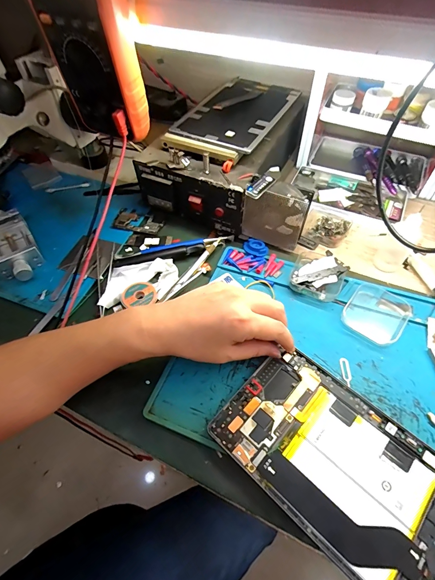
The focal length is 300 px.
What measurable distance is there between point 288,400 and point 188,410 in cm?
10.0

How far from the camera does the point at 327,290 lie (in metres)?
0.369

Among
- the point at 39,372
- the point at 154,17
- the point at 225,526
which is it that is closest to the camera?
the point at 39,372

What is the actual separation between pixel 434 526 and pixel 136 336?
0.292 metres

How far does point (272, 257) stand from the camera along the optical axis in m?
0.405

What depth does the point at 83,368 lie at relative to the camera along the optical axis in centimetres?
27.8

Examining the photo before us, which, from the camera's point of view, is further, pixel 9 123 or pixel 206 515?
pixel 206 515

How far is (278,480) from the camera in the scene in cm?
25.9

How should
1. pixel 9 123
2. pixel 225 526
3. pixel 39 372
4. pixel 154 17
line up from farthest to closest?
pixel 225 526, pixel 9 123, pixel 154 17, pixel 39 372

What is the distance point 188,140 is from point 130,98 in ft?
0.364

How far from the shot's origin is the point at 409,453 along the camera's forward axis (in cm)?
26.7

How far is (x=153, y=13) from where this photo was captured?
299 mm

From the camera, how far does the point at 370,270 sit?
40.4 cm

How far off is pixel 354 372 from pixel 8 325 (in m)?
0.407

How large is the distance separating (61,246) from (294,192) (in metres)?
0.332

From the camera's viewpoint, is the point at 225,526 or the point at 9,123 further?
the point at 225,526

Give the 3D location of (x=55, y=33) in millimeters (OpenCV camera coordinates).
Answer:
(-146, -231, 276)

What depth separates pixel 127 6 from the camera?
0.881ft

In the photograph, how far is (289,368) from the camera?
320mm

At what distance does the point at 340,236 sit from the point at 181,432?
1.113ft

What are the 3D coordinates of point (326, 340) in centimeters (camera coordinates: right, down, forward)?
(12.5, 5.8, 34.3)

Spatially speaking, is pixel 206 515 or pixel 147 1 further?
pixel 206 515

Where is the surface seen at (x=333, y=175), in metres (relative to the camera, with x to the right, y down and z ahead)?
(0.202, -0.199, 0.528)
